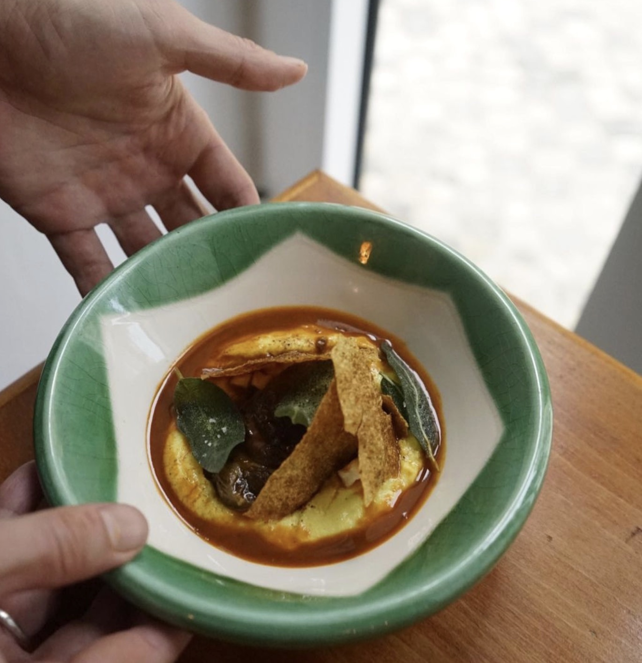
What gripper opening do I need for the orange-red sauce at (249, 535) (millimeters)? roughly 110 mm
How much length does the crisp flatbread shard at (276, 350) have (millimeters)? Maybe 72 mm.
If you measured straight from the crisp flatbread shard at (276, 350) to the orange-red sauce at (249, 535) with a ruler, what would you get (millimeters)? Roughly 89 mm.
